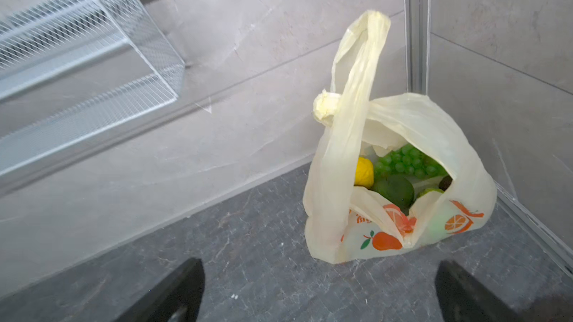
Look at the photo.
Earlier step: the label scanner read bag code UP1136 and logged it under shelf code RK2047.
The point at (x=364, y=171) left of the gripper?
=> No
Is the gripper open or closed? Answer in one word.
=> Open
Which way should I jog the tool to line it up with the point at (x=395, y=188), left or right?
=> right
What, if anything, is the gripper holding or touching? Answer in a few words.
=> Nothing
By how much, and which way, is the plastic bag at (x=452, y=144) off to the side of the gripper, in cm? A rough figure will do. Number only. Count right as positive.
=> 11
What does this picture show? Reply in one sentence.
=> A pale plastic bag with orange fruit prints, holding green and yellow produce, sits on a dark grey surface against grey panelled walls, near a white wire rack.
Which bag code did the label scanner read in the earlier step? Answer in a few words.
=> UP1136
